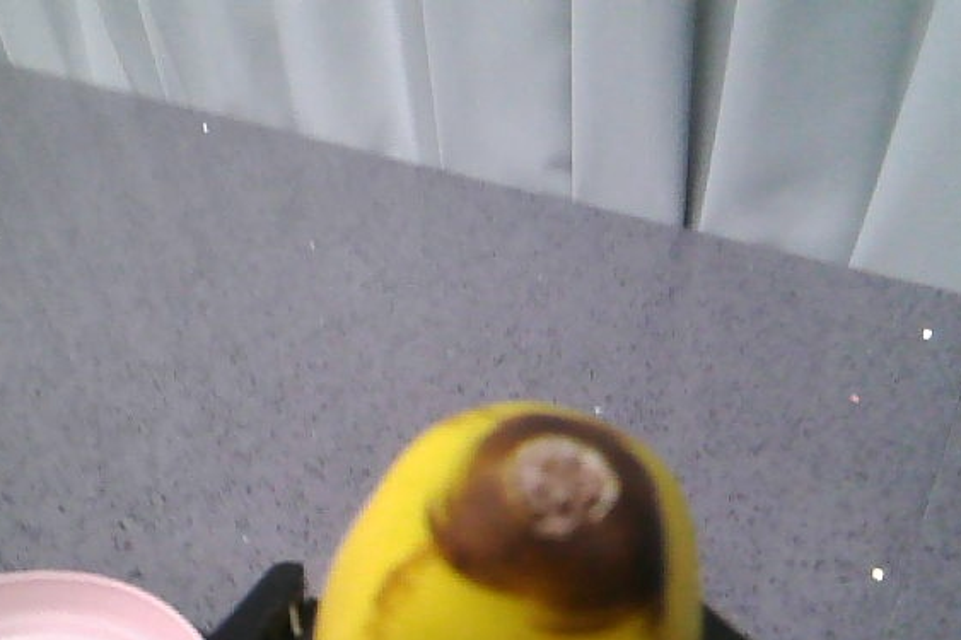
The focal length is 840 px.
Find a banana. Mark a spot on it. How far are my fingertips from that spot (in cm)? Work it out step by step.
Where the fingertips would meet: pixel (468, 620), depth ≈ 11.7 cm
Banana: pixel (511, 615), depth ≈ 6.9 cm
Ahead = object depth - fingertip depth = 6.9 - 11.7 = -4.8 cm
Right of the fingertips ≈ 0.2 cm
Down from the fingertips ≈ -1.3 cm
Total distance = sqrt(ahead^2 + right^2 + down^2) = sqrt((-4.8)^2 + 0.2^2 + (-1.3)^2) = 5.0 cm
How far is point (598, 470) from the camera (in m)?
0.075
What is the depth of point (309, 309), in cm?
52.9
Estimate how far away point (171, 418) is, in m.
0.458
